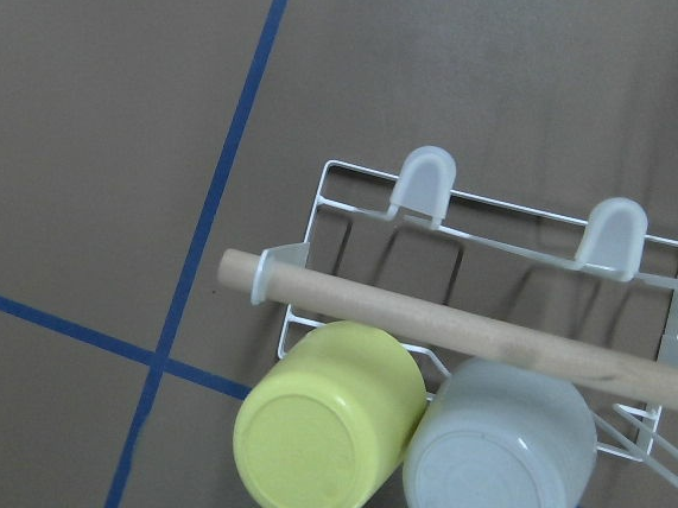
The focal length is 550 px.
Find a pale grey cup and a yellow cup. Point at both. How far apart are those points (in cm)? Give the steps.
Pale grey cup: at (500, 443), depth ≈ 19.5 cm
Yellow cup: at (328, 425), depth ≈ 20.0 cm
Difference across the image ≈ 6.1 cm
Depth difference = 20.0 - 19.5 = 0.5 cm
Distance = √(difference across the image² + depth difference²) = √(6.1² + 0.5²) = 6.1 cm
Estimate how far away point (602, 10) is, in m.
0.347
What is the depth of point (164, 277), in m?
0.372
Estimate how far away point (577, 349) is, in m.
0.178
